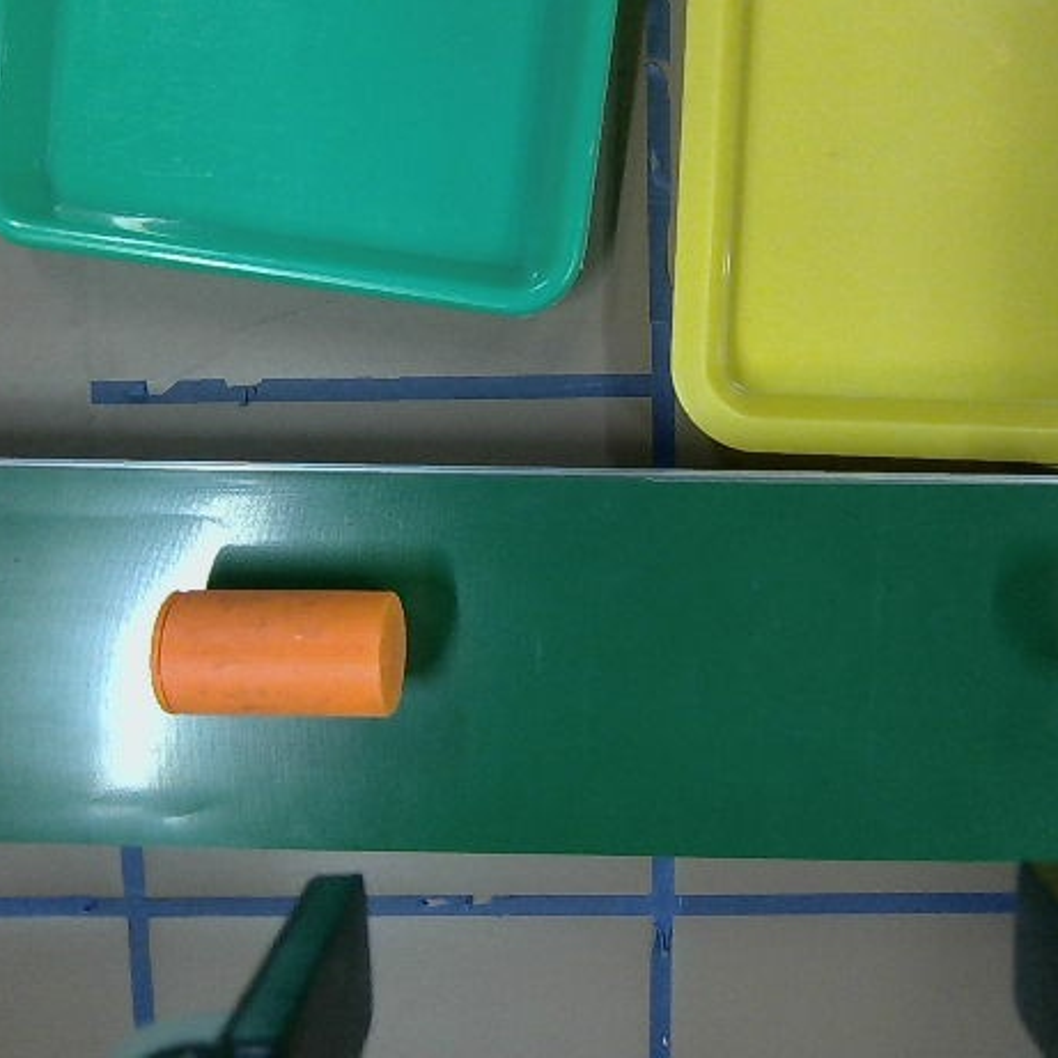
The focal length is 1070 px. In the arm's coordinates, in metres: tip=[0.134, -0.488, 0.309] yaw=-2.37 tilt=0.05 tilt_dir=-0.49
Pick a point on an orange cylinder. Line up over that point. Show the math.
Orange cylinder: at (317, 655)
Where the gripper would land: (650, 619)
Offset right in the image ≈ -0.117 m
Offset up in the image ≈ -0.005 m
Image right, in the arm's axes = (cos(yaw), sin(yaw)) = (cos(-2.37), sin(-2.37)) = (-0.717, -0.697)
Image up, in the arm's axes = (-sin(yaw), cos(yaw)) = (0.697, -0.717)
Move = offset right × image right + offset up × image up = -0.117 × (-0.717, -0.697) + (-0.005) × (0.697, -0.717) = (0.080, 0.085) m
Target = tip + move = (0.134, -0.488) + (0.080, 0.085) = (0.214, -0.403) m
Distance to move = √(0.080² + 0.085²) = 0.117 m
Lined up to begin with (within 0.02 m)? 0.117 ≥ 0.02, so no
